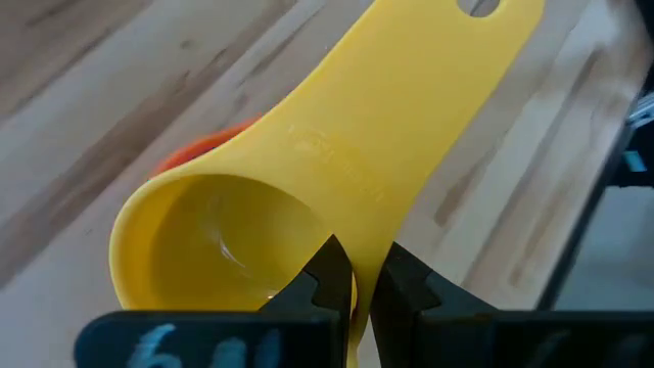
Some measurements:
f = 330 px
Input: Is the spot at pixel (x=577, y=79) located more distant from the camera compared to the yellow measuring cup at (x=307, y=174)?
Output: Yes.
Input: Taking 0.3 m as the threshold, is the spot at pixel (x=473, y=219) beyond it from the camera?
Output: No.
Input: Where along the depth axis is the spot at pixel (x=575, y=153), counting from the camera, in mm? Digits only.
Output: 325
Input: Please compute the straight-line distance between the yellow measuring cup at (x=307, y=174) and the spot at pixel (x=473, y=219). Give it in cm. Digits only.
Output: 21.9
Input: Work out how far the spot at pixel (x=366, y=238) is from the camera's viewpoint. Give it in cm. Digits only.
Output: 8.1
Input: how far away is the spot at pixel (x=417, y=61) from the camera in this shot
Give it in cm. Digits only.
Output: 7.1
